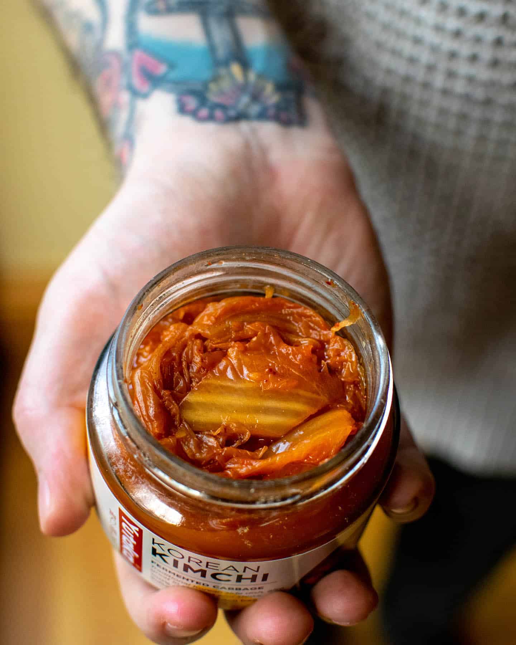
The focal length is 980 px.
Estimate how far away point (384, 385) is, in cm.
26.8
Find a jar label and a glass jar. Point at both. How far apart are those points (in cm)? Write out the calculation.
Jar label: pixel (204, 568), depth ≈ 27.4 cm
Glass jar: pixel (213, 505), depth ≈ 25.7 cm
Gap across the image ≈ 2.1 cm
Depth gap = 27.4 − 25.7 = 1.7 cm
Total distance = √(gap across the image² + depth gap²) = √(2.1² + 1.7²) = 2.7 cm
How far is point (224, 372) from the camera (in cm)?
27.9
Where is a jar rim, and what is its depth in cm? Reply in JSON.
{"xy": [244, 487], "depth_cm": 25.0}
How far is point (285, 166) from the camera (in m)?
0.39
